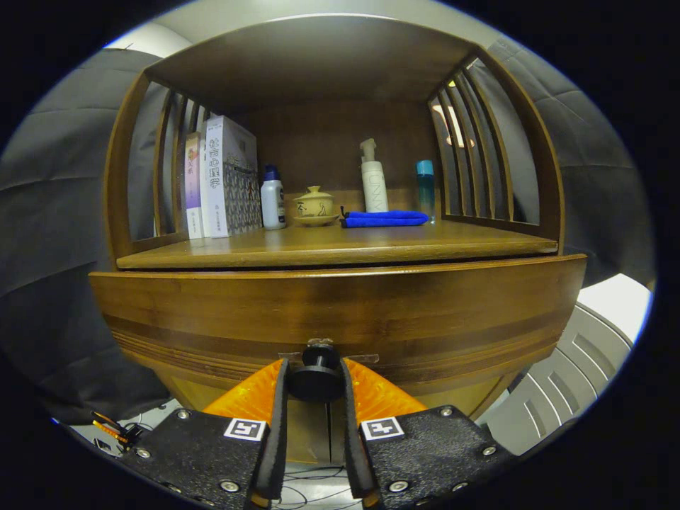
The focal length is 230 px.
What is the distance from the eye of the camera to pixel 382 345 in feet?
0.542

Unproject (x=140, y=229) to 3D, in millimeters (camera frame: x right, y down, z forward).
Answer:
(-728, -120, 618)

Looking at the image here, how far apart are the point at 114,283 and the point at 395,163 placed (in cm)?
57.9

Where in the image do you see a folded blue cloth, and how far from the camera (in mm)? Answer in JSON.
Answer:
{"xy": [385, 218], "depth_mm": 362}

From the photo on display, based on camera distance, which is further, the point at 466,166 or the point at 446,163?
the point at 446,163

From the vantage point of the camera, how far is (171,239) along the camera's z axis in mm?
300

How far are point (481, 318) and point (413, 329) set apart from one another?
0.209 feet

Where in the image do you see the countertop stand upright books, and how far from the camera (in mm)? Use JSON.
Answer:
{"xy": [221, 177], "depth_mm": 312}

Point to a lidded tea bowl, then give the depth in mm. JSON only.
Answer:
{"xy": [314, 205], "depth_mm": 397}

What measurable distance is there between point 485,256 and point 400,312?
9.9 cm

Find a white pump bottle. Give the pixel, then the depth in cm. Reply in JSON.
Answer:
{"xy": [374, 180], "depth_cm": 42.9}

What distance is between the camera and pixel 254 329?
0.539ft

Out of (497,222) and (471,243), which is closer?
(471,243)

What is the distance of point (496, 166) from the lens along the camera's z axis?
0.889ft

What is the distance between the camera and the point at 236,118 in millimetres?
457

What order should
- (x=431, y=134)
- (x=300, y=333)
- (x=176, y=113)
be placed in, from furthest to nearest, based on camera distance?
(x=431, y=134) → (x=176, y=113) → (x=300, y=333)

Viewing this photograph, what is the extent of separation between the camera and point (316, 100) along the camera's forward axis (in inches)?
17.70

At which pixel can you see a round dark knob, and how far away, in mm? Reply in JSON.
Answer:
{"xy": [316, 378], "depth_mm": 122}

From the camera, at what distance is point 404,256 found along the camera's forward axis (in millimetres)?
177

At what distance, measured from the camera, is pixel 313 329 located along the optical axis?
162 mm

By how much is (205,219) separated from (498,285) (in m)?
0.417

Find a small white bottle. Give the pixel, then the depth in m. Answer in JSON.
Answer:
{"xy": [273, 198], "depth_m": 0.388}

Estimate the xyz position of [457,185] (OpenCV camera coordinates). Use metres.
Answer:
(0.246, -0.163, 0.414)
